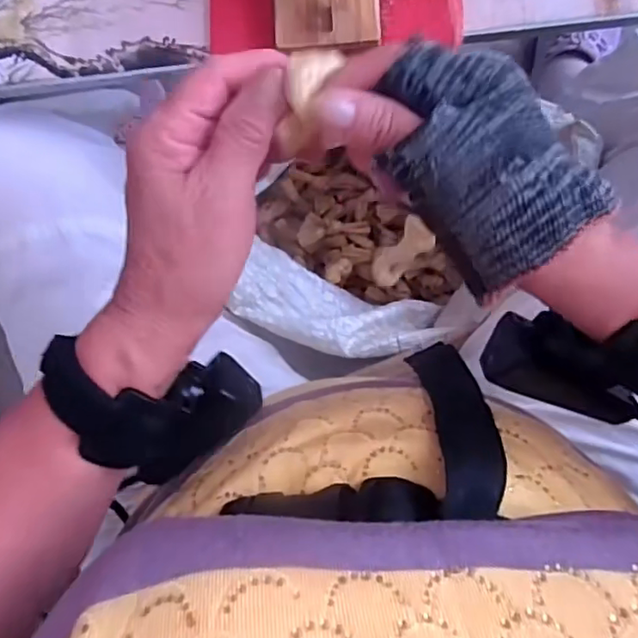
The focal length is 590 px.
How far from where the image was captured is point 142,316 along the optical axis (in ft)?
0.77

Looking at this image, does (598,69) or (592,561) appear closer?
(592,561)

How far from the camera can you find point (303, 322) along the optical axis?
467 millimetres

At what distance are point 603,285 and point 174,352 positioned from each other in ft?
0.56

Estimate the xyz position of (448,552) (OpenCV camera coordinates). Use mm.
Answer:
(40, 72, 200)

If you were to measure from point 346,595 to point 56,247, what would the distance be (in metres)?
0.30

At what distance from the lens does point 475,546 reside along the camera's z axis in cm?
20.3

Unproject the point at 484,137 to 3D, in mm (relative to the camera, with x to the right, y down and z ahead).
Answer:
(59, -66, 205)

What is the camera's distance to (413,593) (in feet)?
0.61

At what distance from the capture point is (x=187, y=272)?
0.23 m

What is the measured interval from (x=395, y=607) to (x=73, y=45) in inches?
13.95

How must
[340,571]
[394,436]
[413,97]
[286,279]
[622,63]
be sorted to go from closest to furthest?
[340,571]
[413,97]
[394,436]
[286,279]
[622,63]

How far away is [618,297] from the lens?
0.23 m

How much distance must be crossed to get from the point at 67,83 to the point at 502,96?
27.9cm

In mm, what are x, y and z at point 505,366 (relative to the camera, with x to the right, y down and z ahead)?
(88, 20, 291)

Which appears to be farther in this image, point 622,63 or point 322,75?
point 622,63

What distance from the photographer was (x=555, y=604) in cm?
18.7

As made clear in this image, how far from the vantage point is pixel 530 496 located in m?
0.26

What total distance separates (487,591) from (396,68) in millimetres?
175

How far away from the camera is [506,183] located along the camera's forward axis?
207 mm

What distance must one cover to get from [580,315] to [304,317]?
0.852 ft

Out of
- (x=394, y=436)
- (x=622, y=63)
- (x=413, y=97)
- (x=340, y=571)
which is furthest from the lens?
(x=622, y=63)

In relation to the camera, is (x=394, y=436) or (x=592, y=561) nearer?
(x=592, y=561)
